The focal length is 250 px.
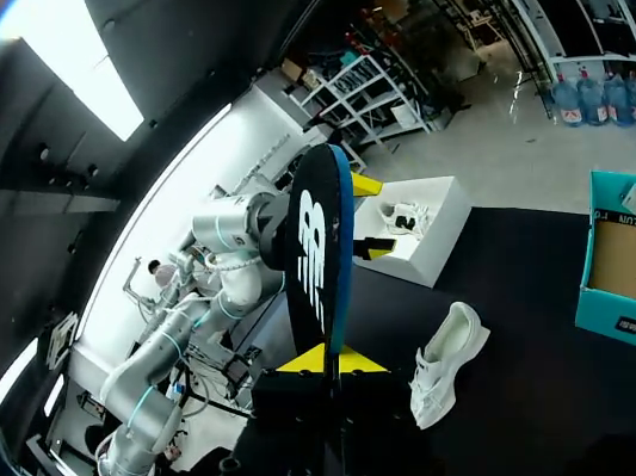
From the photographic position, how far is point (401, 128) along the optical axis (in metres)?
3.449

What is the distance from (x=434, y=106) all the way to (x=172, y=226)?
4.729 metres

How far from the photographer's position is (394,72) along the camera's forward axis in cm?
266.2

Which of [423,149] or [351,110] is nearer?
[423,149]

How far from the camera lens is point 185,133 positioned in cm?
401.7

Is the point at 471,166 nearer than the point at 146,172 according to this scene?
Yes

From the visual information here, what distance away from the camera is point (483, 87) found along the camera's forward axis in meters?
2.744

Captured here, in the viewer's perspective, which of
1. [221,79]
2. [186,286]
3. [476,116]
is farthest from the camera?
[221,79]

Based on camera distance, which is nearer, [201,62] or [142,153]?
[201,62]

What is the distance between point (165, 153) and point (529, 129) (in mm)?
5447

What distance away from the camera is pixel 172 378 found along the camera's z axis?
185.2cm

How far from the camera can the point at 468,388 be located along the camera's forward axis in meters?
0.379

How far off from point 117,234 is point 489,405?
5.409m

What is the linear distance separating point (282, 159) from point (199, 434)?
16.256 feet

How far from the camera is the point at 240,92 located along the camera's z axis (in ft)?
14.144

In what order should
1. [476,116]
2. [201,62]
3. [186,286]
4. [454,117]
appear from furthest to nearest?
1. [201,62]
2. [454,117]
3. [476,116]
4. [186,286]

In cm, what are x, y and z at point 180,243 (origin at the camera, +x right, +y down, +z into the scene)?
(-85.4, 2.6, 139.6)

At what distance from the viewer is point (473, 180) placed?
1.870 metres

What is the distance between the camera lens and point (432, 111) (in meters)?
2.766

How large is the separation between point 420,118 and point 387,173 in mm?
925

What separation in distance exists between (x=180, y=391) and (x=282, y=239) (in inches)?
77.49

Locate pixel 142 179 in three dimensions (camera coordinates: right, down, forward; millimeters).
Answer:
(-3324, -1149, 3816)

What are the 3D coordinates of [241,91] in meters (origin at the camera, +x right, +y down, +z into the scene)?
(-1.580, -2.991, 4.313)
